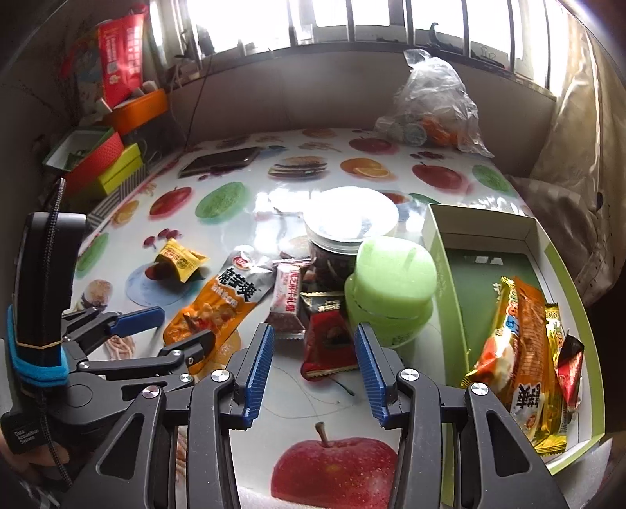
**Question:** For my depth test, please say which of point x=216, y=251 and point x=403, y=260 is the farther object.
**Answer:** Point x=216, y=251

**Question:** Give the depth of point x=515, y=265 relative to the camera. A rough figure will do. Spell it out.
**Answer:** Eighteen centimetres

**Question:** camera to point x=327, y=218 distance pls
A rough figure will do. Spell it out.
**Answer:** Seventeen centimetres

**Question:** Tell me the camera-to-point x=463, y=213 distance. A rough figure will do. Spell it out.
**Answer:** Twenty centimetres

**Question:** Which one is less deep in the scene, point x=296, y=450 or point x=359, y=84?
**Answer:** Point x=296, y=450

